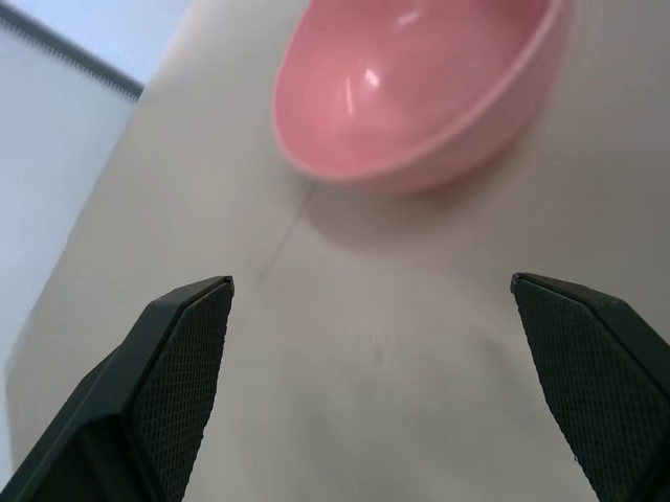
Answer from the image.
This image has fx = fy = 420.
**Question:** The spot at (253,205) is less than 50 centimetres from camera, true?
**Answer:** yep

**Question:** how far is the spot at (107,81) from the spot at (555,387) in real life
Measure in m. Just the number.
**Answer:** 0.832

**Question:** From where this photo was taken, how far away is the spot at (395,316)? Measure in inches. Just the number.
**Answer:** 7.8

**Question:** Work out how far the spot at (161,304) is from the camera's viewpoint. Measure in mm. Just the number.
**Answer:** 76

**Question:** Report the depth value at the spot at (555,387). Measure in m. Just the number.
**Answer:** 0.084

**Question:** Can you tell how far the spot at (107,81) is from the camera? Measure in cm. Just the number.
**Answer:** 70.9

